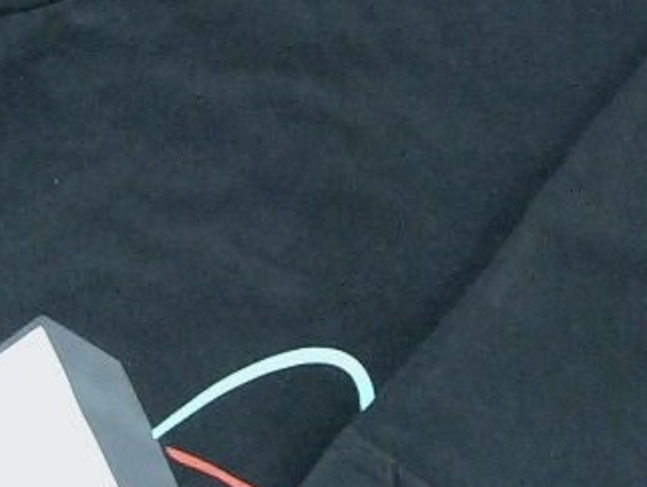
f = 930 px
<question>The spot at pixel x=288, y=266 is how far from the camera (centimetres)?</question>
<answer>21.8 cm</answer>
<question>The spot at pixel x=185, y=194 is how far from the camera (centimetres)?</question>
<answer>21.9 cm</answer>
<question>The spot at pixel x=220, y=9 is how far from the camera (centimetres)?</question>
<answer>21.8 cm</answer>
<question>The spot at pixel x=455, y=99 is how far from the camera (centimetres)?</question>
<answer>21.7 cm</answer>
